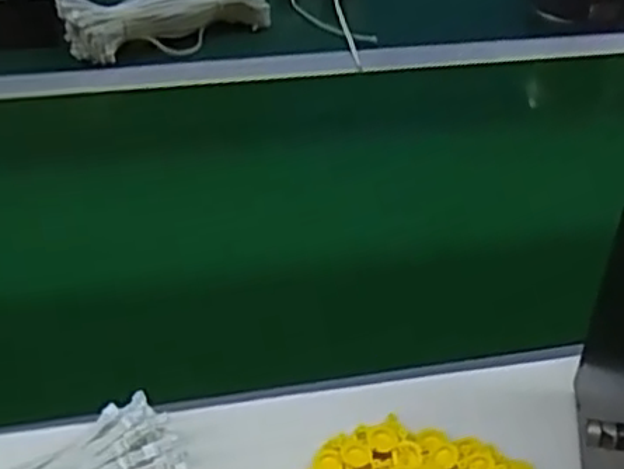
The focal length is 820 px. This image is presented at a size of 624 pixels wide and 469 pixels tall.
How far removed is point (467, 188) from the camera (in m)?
1.037

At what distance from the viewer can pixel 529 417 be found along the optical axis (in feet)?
1.869

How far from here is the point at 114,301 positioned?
0.958 metres

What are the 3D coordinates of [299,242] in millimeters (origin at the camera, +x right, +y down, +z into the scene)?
(-16, 10, 1039)

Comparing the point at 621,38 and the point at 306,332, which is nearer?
the point at 621,38

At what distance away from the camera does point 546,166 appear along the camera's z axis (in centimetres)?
101.7

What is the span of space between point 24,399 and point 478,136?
1.985 ft

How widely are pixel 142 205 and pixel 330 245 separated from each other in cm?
23.6

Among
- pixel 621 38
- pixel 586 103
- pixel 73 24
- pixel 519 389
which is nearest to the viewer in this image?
pixel 519 389

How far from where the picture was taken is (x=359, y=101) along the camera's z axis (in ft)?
3.358

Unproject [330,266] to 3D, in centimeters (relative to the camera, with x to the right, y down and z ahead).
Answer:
(2.3, 4.0, 104.5)

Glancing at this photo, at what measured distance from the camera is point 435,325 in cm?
105.2

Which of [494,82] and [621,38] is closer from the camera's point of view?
[621,38]

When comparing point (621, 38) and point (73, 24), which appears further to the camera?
point (621, 38)

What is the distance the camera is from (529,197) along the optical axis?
1026 mm

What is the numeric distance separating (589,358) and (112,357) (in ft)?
2.008

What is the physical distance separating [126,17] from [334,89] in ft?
0.943

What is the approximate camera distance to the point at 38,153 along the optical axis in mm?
922

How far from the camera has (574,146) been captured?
1003mm

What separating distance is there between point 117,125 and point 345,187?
28.7 centimetres

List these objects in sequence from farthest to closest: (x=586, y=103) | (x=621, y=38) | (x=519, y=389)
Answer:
(x=586, y=103) > (x=621, y=38) > (x=519, y=389)

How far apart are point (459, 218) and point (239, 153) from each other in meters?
0.289

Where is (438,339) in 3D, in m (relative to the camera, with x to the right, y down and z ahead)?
(0.160, 0.133, 1.044)
